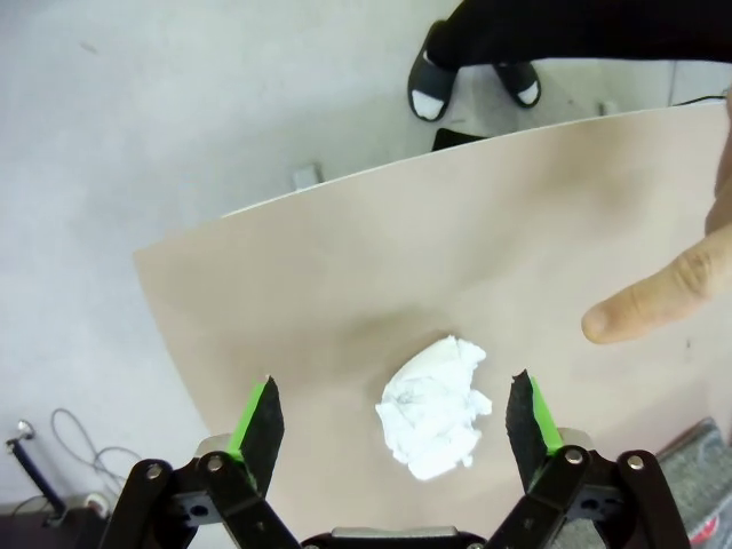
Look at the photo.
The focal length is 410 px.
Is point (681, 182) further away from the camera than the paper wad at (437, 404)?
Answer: yep
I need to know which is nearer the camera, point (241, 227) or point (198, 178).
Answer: That would be point (241, 227).
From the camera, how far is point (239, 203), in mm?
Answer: About 1012 mm.
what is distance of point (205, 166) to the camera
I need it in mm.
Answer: Its depth is about 975 mm.
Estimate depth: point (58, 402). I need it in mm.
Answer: Approximately 1045 mm.
